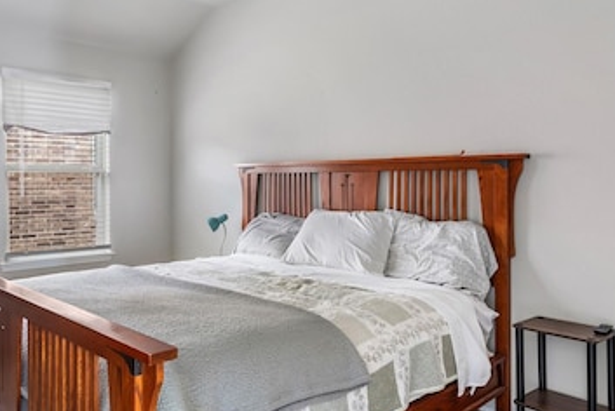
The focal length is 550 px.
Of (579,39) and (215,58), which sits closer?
(579,39)

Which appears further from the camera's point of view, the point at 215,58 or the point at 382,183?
the point at 215,58

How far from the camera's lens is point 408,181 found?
134 inches

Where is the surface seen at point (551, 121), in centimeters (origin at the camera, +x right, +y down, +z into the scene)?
(119, -43, 294)

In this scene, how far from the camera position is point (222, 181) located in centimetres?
458

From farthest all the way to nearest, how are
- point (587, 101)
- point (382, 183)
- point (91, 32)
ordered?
point (91, 32), point (382, 183), point (587, 101)

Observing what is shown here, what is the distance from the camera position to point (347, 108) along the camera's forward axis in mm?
3742

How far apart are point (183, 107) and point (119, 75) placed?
25.1 inches

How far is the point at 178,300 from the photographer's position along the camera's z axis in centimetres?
238

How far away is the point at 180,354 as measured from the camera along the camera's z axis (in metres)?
1.70

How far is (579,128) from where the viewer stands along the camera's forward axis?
286 centimetres

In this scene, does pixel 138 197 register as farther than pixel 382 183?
Yes

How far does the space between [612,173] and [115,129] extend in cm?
356

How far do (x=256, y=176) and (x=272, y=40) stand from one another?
1.05 metres

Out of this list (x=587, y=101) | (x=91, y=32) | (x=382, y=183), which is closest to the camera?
(x=587, y=101)

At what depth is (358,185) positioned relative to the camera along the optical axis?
3.62 meters

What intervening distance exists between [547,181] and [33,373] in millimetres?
2499

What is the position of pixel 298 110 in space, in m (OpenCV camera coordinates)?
(-0.07, -0.70, 4.02)

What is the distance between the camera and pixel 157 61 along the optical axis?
4850 millimetres

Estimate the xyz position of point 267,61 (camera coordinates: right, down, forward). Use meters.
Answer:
(-0.32, -1.11, 4.19)

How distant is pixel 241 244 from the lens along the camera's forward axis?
3.81 m

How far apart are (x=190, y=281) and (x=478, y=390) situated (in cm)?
150

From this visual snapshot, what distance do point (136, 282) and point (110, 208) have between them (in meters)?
2.05
